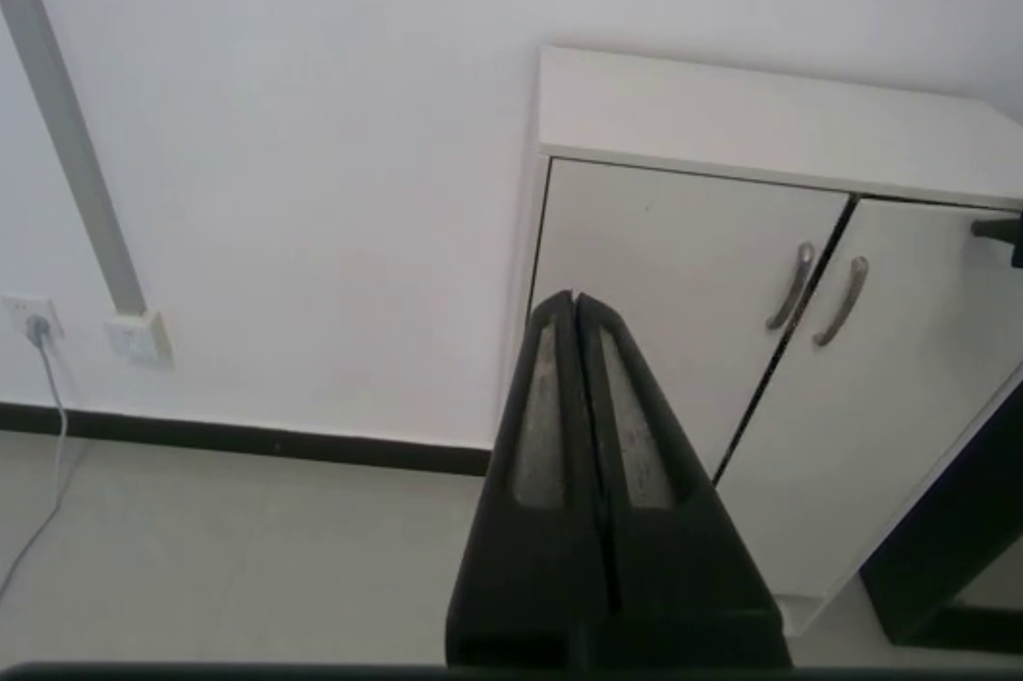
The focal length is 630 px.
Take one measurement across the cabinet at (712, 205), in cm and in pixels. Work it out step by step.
Actual size: about 50.0 cm
Endpoints: (543, 60), (972, 429)
Size in pixels = sqrt((972 - 543)^2 + (429 - 60)^2) = 566 px
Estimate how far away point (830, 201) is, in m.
0.42
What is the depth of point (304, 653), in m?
0.75
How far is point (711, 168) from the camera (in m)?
0.41
